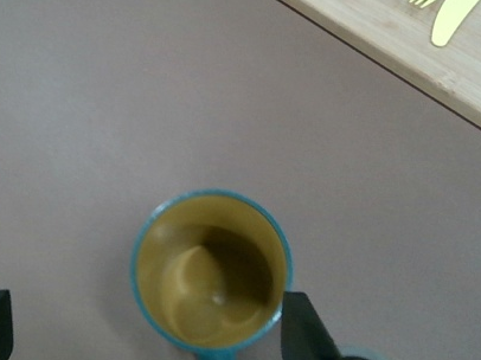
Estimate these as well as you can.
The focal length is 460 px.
lateral offset of the cup at (x=210, y=270) from the gripper fingers in metres? Reply in plain English.
The left/right displacement of the cup at (x=210, y=270) relative to the tool tip is 0.034 meters to the right.
The cup at (x=210, y=270): how far in front of the fingers, along the direction the hand points in metres? Reply in plain English.
Projected onto the approach axis, the distance from the fingertips to the cup at (x=210, y=270) comes to 0.153 meters.
